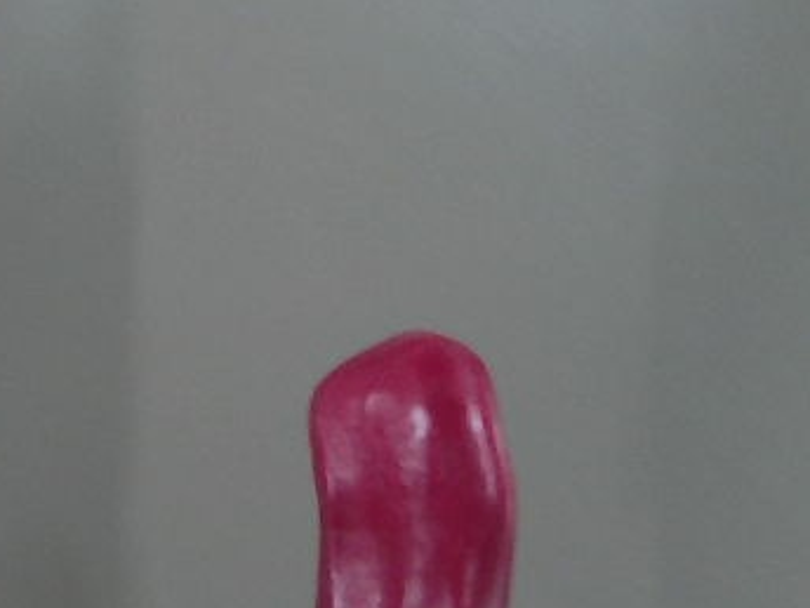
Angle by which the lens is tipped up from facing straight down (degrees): 15
